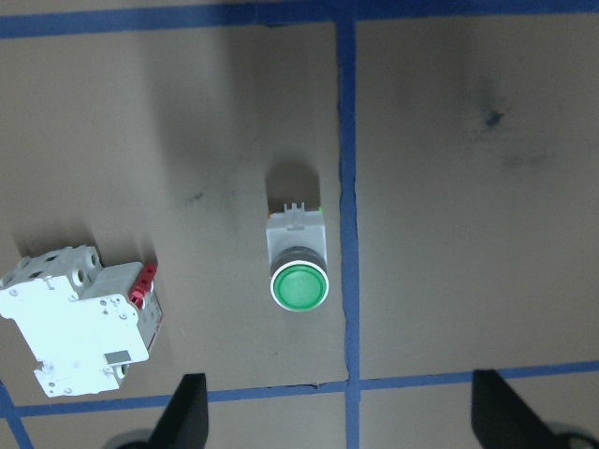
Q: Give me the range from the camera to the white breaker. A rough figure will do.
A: 0.22 m.
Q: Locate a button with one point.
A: (299, 267)
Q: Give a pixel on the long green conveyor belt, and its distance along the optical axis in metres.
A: I don't see the long green conveyor belt anywhere in the frame.
